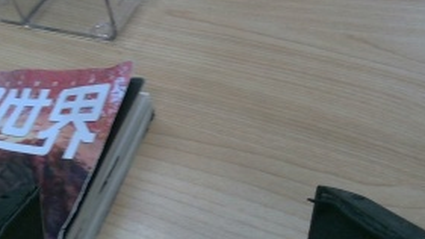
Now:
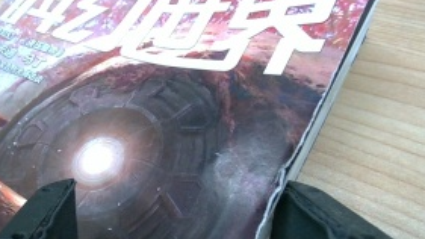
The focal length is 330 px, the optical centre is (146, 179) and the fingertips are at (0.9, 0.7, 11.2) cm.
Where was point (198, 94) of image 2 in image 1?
[25, 174]
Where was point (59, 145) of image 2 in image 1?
out of view
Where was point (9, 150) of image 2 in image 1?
out of view
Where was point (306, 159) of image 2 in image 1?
[108, 213]
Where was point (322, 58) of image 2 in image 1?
[93, 147]
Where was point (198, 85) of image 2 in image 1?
[26, 166]
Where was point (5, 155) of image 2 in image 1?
out of view
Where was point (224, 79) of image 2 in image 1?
[41, 162]
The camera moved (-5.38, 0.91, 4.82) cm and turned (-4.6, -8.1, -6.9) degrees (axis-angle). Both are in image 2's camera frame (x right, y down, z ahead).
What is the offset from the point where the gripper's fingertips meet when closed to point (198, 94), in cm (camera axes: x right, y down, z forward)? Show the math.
Same point in image 1: (25, 174)
Lens distortion: small
Without the rotation = (25, 174) rotated by (4.6, 8.1, 6.9) degrees = (78, 137)
Shift in x = 78 − 198 = -120 px
Pixels from centre = 78 − 146 = -68 px
Depth = (focal length × move right − pixels from centre × move ahead) ÷ shift = (330 × (-5.38) − (-68) × 4.82) ÷ (-120) = (-1775.4 − (-327.76)) ÷ (-120) = -1447.64 ÷ (-120) = 12.1 cm
Right of the camera = (x − centre x) × depth ÷ focal length = (198 − 146) × 12.1 ÷ 330 = 1.9 cm
Down from the camera = (y − centre y) × depth ÷ focal length = (94 − 179) × 12.1 ÷ 330 = -3.1 cm
From the fingertips = (right, down, depth) − fingertips = (1.9, -3.1, 12.1) − (0.9, 0.7, 11.2) = (1.0, -3.8, 0.9) cm
Between the fingers? no
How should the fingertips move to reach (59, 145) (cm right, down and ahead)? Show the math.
Same point in image 1: out of view, so can't triangulate
Depth ≈ 13.2 cm
Right of the camera = (x − centre x) × depth ÷ focal length = (59 − 146) × 13.2 ÷ 330 = -3.5 cm
Down from the camera = (y − centre y) × depth ÷ focal length = (145 − 179) × 13.2 ÷ 330 = -1.4 cm
From the fingertips = (right, down, depth) − fingertips = (-3.5, -1.4, 13.2) − (0.9, 0.7, 11.2) = (-4.4, -2.1, 2.0) cm
Between the fingers? no
